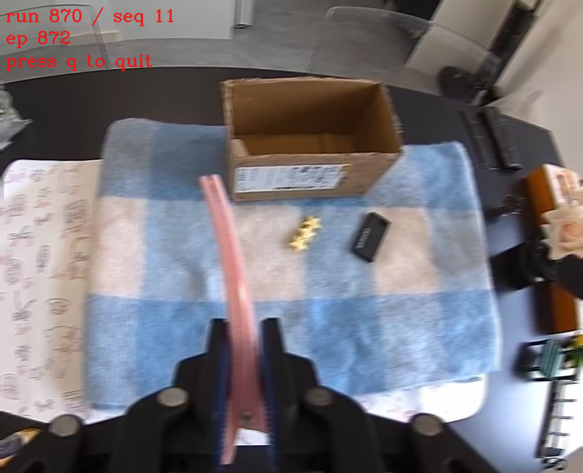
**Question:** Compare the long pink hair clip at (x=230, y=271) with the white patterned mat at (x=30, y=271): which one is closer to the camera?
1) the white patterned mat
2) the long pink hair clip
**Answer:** 2

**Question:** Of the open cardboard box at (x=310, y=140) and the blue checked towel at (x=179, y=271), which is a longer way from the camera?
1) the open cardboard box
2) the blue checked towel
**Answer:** 1

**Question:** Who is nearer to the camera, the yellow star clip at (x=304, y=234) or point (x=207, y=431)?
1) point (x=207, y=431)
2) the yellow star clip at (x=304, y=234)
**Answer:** 1

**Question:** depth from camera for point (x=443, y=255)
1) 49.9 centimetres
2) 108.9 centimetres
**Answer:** 1

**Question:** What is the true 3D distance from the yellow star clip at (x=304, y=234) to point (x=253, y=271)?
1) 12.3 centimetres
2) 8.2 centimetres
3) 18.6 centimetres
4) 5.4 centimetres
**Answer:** 2

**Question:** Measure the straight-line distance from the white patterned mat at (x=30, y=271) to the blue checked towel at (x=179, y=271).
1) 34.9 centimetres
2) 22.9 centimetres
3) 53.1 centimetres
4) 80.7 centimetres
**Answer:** 2

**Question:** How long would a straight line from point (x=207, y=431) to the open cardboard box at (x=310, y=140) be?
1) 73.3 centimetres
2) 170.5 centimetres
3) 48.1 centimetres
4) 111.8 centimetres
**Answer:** 3

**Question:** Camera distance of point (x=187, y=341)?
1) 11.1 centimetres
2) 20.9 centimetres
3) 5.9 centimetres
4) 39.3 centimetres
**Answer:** 4

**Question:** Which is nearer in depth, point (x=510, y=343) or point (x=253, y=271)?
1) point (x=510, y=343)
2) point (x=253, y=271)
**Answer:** 2

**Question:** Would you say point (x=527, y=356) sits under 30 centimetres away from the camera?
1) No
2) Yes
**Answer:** 1

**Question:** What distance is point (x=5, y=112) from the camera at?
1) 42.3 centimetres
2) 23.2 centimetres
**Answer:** 1

